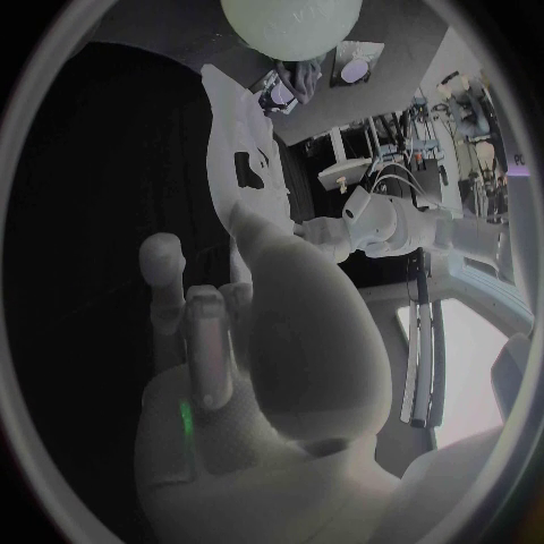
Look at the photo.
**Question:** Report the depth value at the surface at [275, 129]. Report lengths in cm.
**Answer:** Somewhere near 50.7 centimetres.

